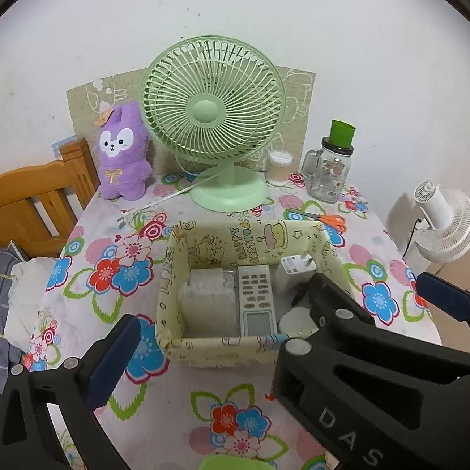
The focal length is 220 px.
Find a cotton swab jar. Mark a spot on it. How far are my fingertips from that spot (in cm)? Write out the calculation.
Where the fingertips would meet: pixel (231, 310), depth: about 13.1 cm
Cotton swab jar: pixel (279, 167), depth: about 47.5 cm
Forward = object depth - fingertip depth = 47.5 - 13.1 = 34.4 cm
Right of the fingertips: about 11.0 cm
Down from the fingertips: about -22.9 cm
Distance = sqrt(forward^2 + right^2 + down^2) = sqrt(34.4^2 + 11.0^2 + (-22.9)^2) = 42.8 cm
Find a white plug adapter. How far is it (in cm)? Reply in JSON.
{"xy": [296, 265], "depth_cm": 27.5}
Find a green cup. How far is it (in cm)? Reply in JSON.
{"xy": [342, 134], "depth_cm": 35.8}
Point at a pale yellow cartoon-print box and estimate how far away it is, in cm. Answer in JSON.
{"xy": [222, 349], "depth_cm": 17.2}
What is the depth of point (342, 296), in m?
0.086
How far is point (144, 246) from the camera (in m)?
0.374
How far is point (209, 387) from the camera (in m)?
0.229
